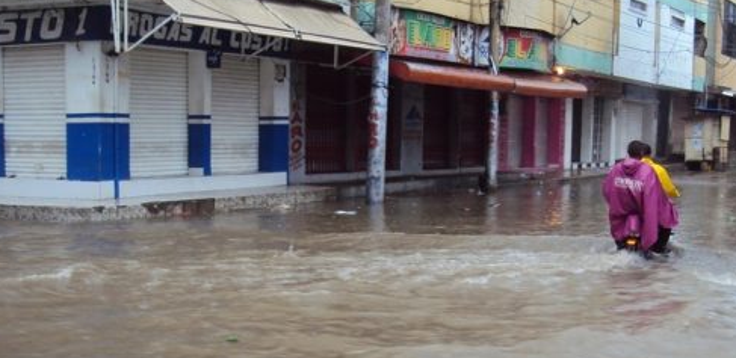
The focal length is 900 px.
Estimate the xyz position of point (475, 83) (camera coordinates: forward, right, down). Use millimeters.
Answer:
(19799, 2368, -2100)

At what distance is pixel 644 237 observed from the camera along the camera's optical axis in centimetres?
972

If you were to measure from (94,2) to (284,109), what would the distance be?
5088mm

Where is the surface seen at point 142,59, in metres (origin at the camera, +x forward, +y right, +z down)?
(15.01, -3.67, -1.95)

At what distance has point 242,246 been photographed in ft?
36.8

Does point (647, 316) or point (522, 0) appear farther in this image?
point (522, 0)

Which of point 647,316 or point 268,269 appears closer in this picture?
point 647,316

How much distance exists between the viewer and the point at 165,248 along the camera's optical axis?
11.0m

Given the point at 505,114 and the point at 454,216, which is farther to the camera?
the point at 505,114

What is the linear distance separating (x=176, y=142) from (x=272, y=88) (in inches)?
96.9

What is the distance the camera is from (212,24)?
504 inches

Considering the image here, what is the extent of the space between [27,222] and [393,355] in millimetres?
8897

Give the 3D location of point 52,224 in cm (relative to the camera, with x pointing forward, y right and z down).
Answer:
(1316, -449, 65)

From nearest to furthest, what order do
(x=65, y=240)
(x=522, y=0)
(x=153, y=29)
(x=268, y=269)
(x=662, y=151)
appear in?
(x=268, y=269) → (x=65, y=240) → (x=153, y=29) → (x=522, y=0) → (x=662, y=151)

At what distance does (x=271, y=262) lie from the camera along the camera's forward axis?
9.97 meters

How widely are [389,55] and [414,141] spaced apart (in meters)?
5.46

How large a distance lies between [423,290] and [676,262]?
3464 mm

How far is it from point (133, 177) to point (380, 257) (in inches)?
243

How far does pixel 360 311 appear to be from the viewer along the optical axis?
7400mm

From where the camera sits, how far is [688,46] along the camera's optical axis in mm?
36599

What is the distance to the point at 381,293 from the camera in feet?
26.8

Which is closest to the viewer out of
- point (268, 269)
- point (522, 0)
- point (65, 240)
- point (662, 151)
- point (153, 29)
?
point (268, 269)

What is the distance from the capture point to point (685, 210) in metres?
16.9
